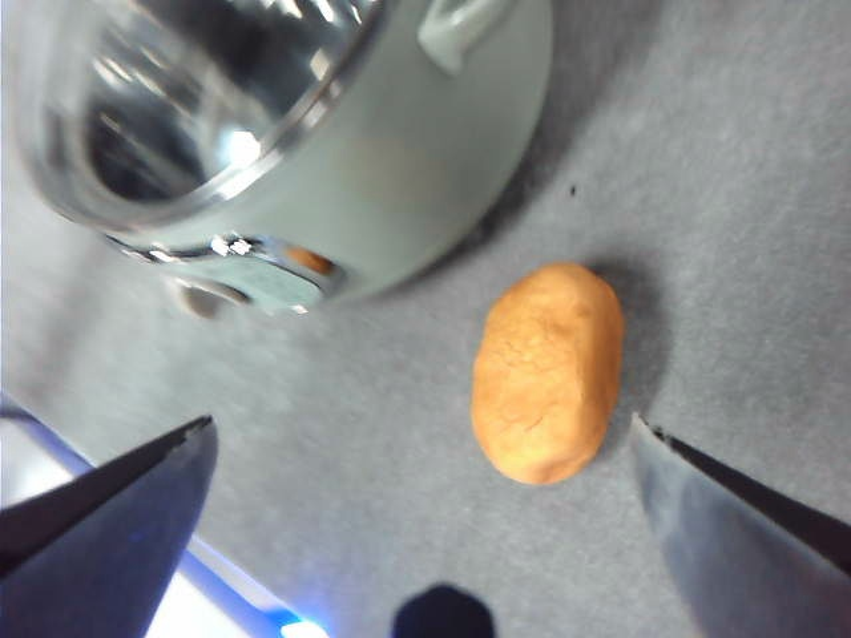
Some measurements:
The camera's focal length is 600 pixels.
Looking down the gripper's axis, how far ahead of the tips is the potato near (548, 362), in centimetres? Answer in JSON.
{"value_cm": 9.9}

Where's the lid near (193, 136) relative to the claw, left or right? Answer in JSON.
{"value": "left"}

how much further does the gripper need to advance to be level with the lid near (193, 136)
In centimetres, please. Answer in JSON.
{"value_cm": 26.4}

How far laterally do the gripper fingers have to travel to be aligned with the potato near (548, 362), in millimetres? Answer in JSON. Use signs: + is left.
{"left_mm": -45}

